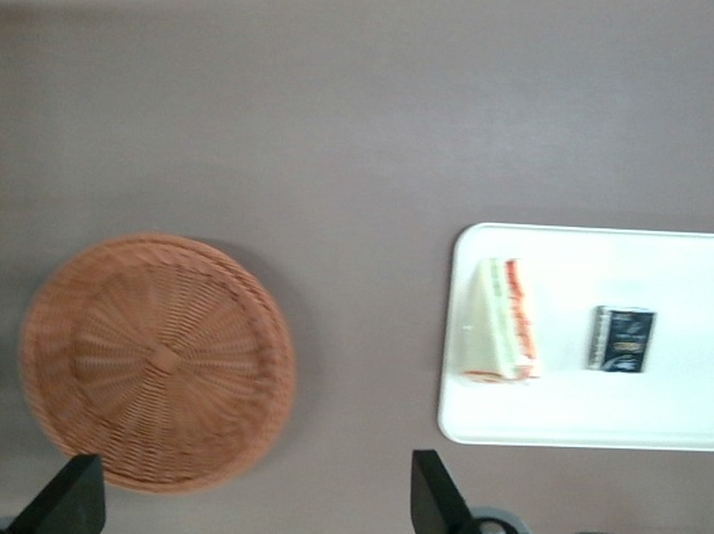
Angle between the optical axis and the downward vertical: 10 degrees
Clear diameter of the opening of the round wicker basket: 274mm
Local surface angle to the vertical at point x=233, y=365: 90 degrees
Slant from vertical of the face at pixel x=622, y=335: 86 degrees
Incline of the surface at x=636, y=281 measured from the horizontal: 0 degrees
